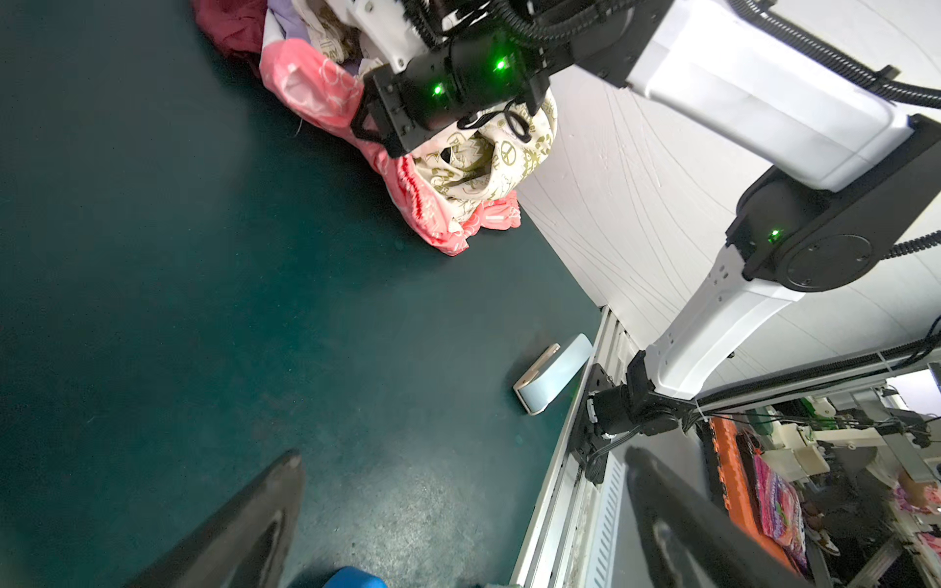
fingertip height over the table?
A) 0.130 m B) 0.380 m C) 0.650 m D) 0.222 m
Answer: D
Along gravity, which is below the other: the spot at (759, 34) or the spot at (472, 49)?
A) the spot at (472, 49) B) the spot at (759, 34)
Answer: A
